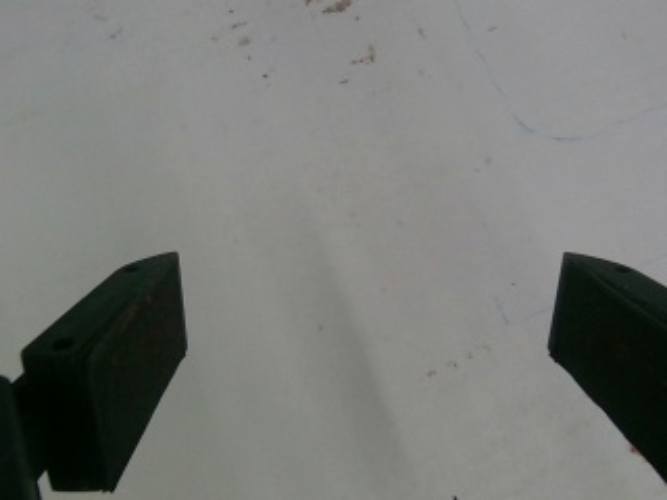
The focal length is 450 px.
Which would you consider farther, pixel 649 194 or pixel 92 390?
pixel 649 194

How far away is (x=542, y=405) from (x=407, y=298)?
0.08m

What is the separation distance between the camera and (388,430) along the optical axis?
0.21 meters

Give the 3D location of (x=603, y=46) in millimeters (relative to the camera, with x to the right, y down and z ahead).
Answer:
(148, -112, 250)

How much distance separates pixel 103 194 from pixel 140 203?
0.75 inches

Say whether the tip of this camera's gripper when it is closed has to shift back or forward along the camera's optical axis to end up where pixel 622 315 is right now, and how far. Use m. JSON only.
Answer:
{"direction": "back", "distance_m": 0.036}

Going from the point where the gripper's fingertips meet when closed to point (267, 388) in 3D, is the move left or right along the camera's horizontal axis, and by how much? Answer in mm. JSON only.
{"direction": "left", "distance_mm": 37}

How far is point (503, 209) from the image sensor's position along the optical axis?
0.23 metres

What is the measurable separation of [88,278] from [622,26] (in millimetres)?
313

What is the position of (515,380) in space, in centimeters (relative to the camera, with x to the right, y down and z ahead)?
(8.7, 6.2, 21.8)

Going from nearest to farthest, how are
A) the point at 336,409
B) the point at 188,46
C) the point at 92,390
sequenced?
1. the point at 92,390
2. the point at 336,409
3. the point at 188,46

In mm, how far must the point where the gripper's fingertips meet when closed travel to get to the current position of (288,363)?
115

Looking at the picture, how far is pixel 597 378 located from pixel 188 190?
0.19 meters

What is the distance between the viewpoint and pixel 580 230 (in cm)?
23.2

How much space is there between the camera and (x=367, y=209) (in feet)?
0.75

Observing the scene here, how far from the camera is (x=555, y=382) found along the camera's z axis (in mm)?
219

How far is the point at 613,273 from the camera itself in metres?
0.08

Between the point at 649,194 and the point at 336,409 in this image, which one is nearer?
the point at 336,409

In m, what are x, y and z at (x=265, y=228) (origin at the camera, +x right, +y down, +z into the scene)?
(-0.034, -0.011, 0.223)

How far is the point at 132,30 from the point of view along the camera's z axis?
23.6 cm

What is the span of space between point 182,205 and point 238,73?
0.247ft

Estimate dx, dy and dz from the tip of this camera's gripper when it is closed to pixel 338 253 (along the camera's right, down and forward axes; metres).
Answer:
(-0.004, -0.005, 0.111)

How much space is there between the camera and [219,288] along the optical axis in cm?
21.7

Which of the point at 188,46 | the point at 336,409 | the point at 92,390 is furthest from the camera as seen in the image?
the point at 188,46

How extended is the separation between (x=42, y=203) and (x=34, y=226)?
0.039 feet

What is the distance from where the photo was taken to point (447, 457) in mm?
211

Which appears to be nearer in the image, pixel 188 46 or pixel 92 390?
pixel 92 390
